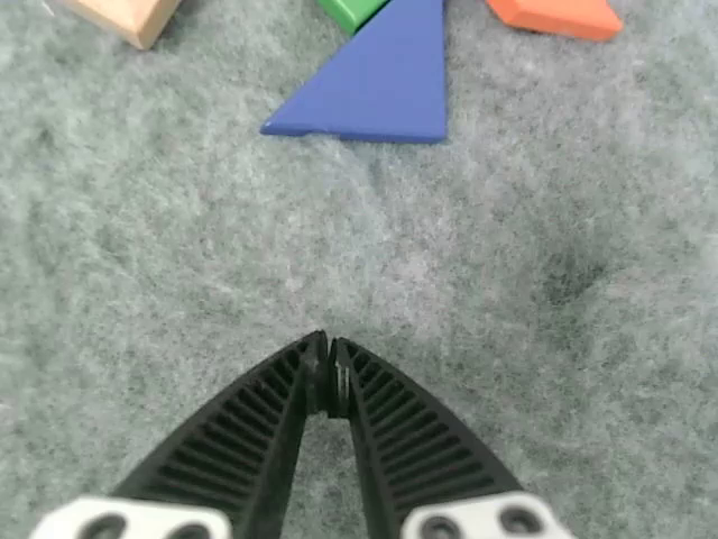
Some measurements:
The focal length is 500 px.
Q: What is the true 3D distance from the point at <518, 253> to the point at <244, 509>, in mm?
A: 101 millimetres.
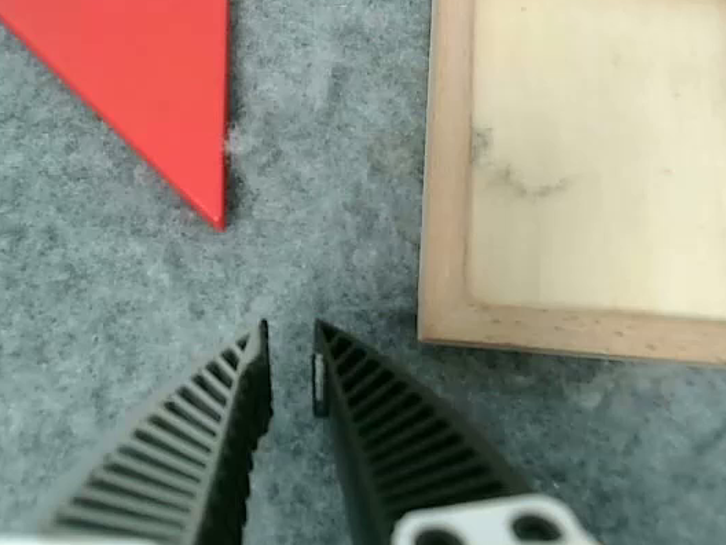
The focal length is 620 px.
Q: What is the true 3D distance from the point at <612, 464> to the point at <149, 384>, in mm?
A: 112 millimetres.
